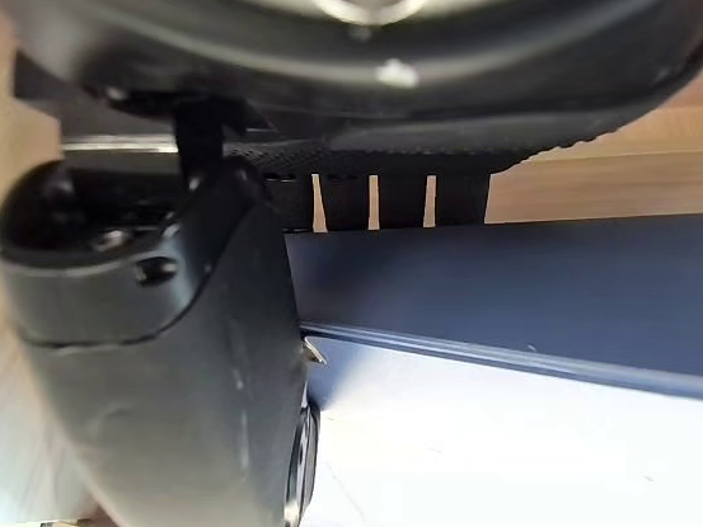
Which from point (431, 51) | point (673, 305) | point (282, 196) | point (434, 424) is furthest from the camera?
point (282, 196)

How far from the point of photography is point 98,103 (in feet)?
0.168

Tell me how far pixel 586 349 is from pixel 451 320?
0.023 metres

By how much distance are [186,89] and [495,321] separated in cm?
6.5

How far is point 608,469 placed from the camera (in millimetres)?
74

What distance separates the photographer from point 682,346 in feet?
0.202

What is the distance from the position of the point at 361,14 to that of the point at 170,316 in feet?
0.140

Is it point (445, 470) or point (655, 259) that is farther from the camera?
point (445, 470)

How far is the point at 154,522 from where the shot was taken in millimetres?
68

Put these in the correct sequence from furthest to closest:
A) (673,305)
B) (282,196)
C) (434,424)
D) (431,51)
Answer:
(282,196), (434,424), (673,305), (431,51)

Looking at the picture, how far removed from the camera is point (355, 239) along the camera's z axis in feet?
0.352

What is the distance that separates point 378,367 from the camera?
0.270 feet

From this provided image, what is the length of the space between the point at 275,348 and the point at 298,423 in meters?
0.026

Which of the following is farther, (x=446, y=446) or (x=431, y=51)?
(x=446, y=446)

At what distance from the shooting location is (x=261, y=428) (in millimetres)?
67

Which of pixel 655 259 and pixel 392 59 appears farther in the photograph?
pixel 655 259

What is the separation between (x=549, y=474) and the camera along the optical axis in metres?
0.082

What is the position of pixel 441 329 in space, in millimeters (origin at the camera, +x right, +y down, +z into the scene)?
(18, 13, 76)

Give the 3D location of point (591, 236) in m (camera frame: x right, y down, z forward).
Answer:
(0.052, -0.006, 0.083)

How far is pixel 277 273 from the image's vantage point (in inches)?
2.72

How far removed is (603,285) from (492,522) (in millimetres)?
74

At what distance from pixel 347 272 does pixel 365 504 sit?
0.282 ft

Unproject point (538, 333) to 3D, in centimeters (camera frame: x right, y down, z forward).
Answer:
(3.4, 1.3, 7.0)
